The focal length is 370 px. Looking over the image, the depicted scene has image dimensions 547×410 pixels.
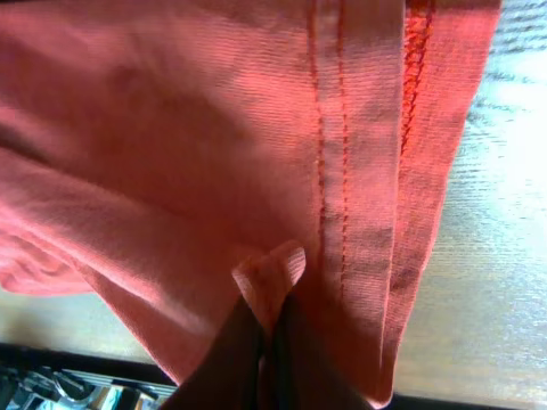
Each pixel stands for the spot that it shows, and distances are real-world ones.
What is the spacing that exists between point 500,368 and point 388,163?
225mm

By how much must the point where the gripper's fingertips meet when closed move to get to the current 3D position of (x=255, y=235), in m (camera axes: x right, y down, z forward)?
(-0.005, -0.022, 0.059)

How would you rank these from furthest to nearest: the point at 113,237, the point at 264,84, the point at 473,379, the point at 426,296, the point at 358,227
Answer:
the point at 473,379, the point at 426,296, the point at 113,237, the point at 358,227, the point at 264,84

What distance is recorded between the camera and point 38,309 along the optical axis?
1.242 feet

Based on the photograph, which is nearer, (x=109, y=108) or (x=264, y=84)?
(x=264, y=84)

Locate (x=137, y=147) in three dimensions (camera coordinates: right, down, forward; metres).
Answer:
(-0.056, -0.024, 0.151)

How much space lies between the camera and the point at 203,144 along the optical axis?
141mm

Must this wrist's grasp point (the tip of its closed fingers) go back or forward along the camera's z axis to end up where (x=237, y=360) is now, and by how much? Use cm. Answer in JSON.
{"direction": "back", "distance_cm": 3.0}

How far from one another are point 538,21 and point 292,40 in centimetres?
6.6

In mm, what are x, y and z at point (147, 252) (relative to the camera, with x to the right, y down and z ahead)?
(-55, 20, 159)

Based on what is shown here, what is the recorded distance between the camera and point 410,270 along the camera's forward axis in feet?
0.51

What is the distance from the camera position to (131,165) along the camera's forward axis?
0.513 ft

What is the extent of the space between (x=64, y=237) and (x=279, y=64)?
0.13 meters

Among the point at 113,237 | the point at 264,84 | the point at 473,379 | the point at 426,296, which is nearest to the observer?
the point at 264,84

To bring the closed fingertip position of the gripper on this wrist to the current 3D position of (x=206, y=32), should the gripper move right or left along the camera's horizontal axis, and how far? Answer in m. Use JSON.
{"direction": "left", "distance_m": 0.018}

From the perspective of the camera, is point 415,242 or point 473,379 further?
point 473,379

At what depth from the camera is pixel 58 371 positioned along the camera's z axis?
20.14 inches

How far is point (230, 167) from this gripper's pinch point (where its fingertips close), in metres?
0.07

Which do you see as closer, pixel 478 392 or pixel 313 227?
pixel 313 227

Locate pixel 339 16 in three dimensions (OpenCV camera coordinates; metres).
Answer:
(0.018, -0.051, 0.100)

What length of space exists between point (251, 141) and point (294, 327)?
0.251 feet

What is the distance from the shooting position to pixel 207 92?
126 mm

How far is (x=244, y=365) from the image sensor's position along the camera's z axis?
0.07 metres

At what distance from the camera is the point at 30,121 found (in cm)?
15.4

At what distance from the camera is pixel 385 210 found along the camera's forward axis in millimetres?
132

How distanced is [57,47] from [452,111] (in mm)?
135
